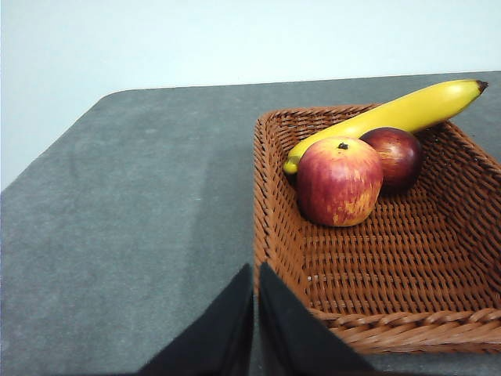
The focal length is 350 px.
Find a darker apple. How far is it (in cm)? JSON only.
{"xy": [398, 155], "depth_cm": 30.8}
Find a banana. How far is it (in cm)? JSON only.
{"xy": [392, 118], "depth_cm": 34.4}
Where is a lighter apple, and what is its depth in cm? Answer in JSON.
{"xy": [339, 181], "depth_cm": 27.1}
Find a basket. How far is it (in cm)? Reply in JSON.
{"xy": [438, 258], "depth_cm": 27.5}
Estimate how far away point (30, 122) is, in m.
0.712
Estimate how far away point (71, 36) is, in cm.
63.5
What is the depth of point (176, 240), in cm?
31.4
